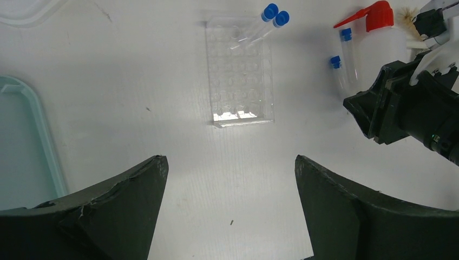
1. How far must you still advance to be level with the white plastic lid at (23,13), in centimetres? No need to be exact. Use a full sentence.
For the fingertips to be even with the white plastic lid at (23,13), the arm must advance 16 cm.
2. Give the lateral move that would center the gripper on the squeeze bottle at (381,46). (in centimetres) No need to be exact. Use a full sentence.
The side-to-side move that centers the gripper on the squeeze bottle at (381,46) is 21 cm to the right.
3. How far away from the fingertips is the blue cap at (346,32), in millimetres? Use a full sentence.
Measured from the fingertips, the blue cap at (346,32) is 311 mm away.
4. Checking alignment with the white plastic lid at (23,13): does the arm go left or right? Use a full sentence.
For alignment with the white plastic lid at (23,13), the direction of travel is left.
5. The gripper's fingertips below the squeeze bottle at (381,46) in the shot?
Yes.
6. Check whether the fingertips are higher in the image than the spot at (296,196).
Yes.
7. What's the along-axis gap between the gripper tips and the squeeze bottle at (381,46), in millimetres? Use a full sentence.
Ignoring sideways offset, the squeeze bottle at (381,46) is ahead of the fingertips along the gripper's axis by 222 mm.
